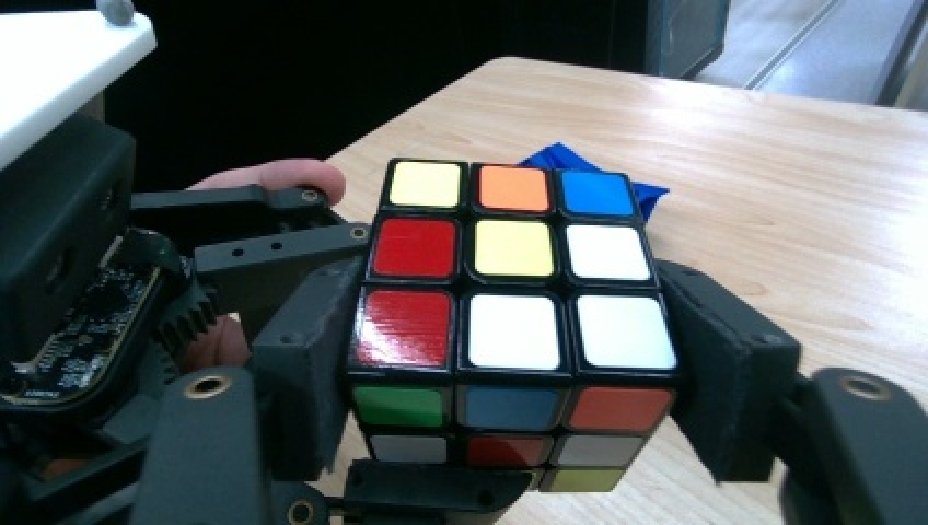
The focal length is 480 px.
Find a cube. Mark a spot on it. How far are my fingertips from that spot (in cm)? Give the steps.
Where the fingertips would meet: pixel (500, 290), depth ≈ 11.2 cm
Cube: pixel (515, 272), depth ≈ 8.3 cm
Forward = object depth - fingertip depth = 8.3 - 11.2 = -2.9 cm
Right of the fingertips ≈ 0.0 cm
Down from the fingertips ≈ -0.5 cm
Distance = √(forward² + right² + down²) = √((-2.9)² + 0.0² + (-0.5)²) = 2.9 cm
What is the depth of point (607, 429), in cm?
8.1
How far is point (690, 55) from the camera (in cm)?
164.4
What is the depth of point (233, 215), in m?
0.138
